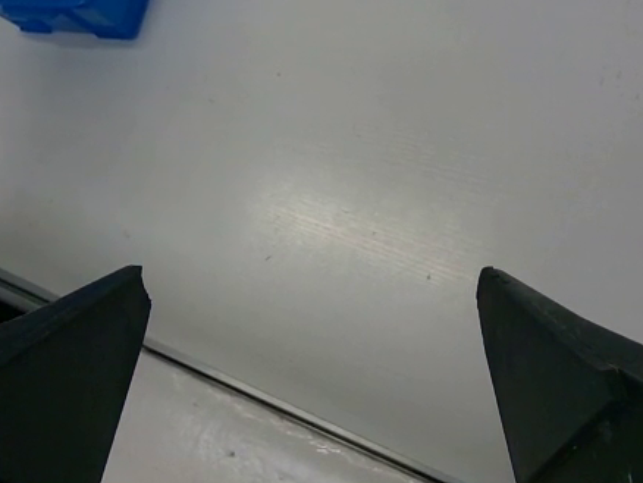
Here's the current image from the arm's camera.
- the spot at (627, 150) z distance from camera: 42.4 centimeters
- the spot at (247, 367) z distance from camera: 51.3 centimeters
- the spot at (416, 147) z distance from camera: 48.7 centimeters
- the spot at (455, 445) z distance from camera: 43.8 centimeters
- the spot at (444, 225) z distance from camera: 46.7 centimeters
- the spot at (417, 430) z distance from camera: 45.0 centimeters
